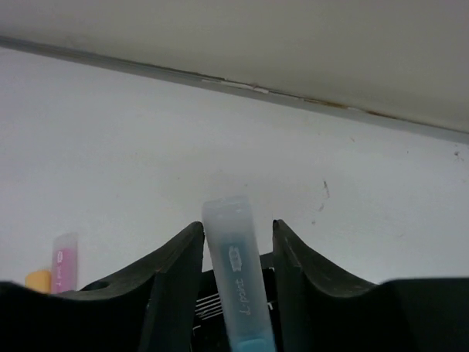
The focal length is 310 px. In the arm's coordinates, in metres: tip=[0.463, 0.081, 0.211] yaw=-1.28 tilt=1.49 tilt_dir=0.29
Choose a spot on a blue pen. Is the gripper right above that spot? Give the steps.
Blue pen: pixel (232, 267)
Spot straight below the gripper: (238, 227)
Offset right in the picture ~ -0.004 m
Offset up in the picture ~ -0.017 m
Picture right, in the arm's axes = (cos(yaw), sin(yaw)) = (cos(-1.28), sin(-1.28)) = (0.287, -0.958)
Picture up, in the arm's axes = (-sin(yaw), cos(yaw)) = (0.958, 0.287)
Move = offset right * picture right + offset up * picture up = -0.004 * (0.287, -0.958) + (-0.017) * (0.958, 0.287) = (-0.017, -0.001) m
Goal = tip + move = (0.463, 0.081) + (-0.017, -0.001) = (0.446, 0.080) m
Distance to move = sqrt((-0.017)**2 + (-0.001)**2) = 0.017 m
Lined up (within 0.02 m)? 0.017 < 0.02, so yes
